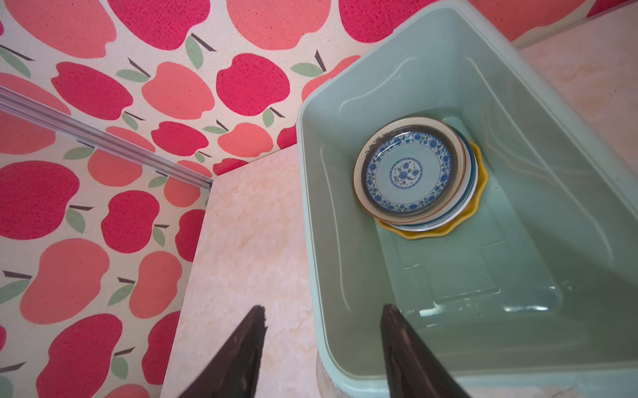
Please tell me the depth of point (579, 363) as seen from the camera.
12.8 centimeters, roughly.
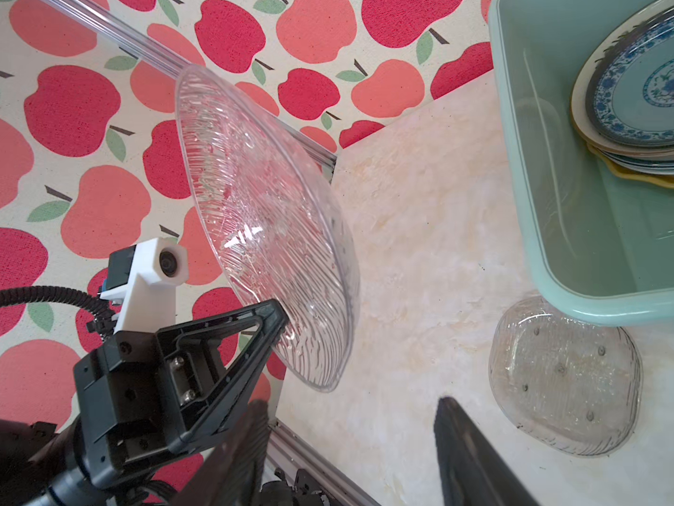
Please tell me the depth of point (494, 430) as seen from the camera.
39.6 centimeters, roughly.
